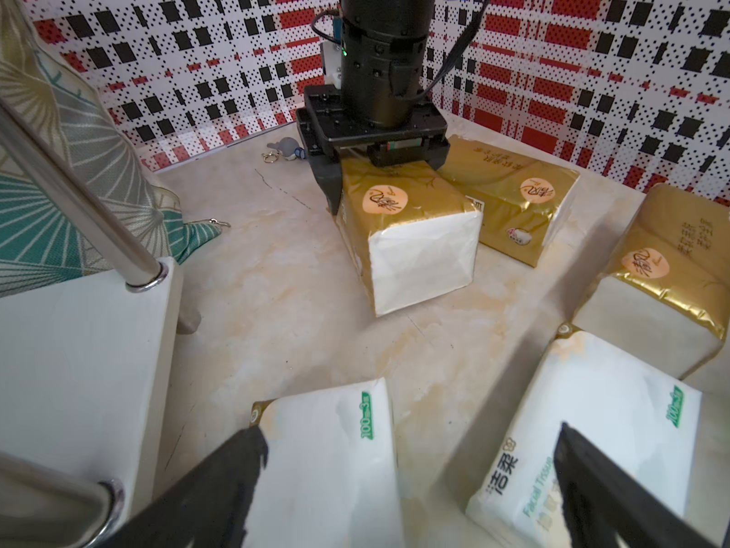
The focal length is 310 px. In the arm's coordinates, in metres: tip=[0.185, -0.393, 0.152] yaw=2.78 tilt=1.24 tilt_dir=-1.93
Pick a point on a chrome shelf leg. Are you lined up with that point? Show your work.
Chrome shelf leg: pixel (70, 190)
Spot straight below the gripper: (409, 519)
Gap right in the image: about -0.203 m
Gap up in the image: about 0.134 m
Image right, in the arm's axes = (cos(yaw), sin(yaw)) = (cos(2.78), sin(2.78)) = (-0.935, 0.354)
Image up, in the arm's axes = (-sin(yaw), cos(yaw)) = (-0.354, -0.935)
Move = gap right * image right + gap up * image up = -0.203 * (-0.935, 0.354) + 0.134 * (-0.354, -0.935) = (0.142, -0.197) m
Goal = tip + move = (0.185, -0.393) + (0.142, -0.197) = (0.327, -0.590) m
Length of the move = sqrt(0.142^2 + (-0.197)^2) = 0.243 m
Lined up (within 0.02 m)? 0.243 >= 0.02, so no
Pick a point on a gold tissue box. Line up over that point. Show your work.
Gold tissue box: pixel (406, 223)
Spot straight below the gripper: (409, 519)
Gap right in the image: about 0.002 m
Gap up in the image: about 0.118 m
Image right, in the arm's axes = (cos(yaw), sin(yaw)) = (cos(2.78), sin(2.78)) = (-0.935, 0.354)
Image up, in the arm's axes = (-sin(yaw), cos(yaw)) = (-0.354, -0.935)
Move = gap right * image right + gap up * image up = 0.002 * (-0.935, 0.354) + 0.118 * (-0.354, -0.935) = (-0.044, -0.110) m
Goal = tip + move = (0.185, -0.393) + (-0.044, -0.110) = (0.141, -0.503) m
Length of the move = sqrt((-0.044)^2 + (-0.110)^2) = 0.118 m
Lined up already (within 0.02 m)? 0.118 >= 0.02, so no
